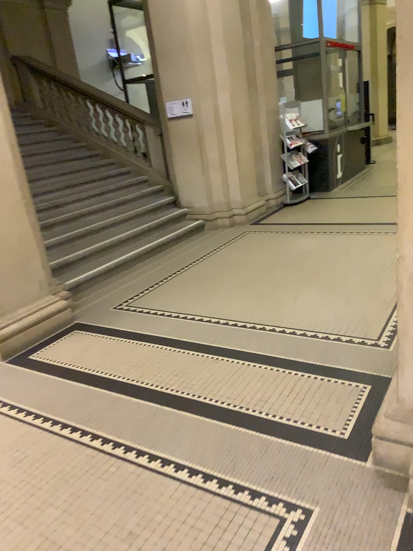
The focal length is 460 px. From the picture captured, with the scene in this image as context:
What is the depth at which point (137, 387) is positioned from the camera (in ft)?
9.48

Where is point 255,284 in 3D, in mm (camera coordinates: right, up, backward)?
(474, -138, -4281)

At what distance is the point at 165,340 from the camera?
3.51 m

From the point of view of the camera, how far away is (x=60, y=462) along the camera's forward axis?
7.58 ft

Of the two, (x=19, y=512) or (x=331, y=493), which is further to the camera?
(x=19, y=512)

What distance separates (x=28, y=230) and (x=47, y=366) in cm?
114

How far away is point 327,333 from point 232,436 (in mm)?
1214

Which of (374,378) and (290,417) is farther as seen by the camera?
(374,378)

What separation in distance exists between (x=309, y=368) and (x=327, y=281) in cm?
143

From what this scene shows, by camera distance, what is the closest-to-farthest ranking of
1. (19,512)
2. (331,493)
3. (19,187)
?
(331,493)
(19,512)
(19,187)

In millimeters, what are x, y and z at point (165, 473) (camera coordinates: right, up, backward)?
(-186, -952, -2129)

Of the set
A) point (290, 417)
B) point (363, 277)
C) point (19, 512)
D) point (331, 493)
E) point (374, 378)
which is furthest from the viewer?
point (363, 277)

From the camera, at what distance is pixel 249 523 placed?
1.82 meters

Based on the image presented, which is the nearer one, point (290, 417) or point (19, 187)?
point (290, 417)

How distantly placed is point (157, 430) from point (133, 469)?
284mm

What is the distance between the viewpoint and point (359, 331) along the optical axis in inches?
125

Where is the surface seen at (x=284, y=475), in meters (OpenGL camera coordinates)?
(0.35, -0.91, -2.01)

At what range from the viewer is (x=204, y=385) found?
2.81 m

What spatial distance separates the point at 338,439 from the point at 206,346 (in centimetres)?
130

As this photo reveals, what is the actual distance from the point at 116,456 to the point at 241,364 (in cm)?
103

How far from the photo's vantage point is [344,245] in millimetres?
4914

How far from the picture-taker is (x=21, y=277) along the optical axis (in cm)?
369

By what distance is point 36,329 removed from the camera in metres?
3.76
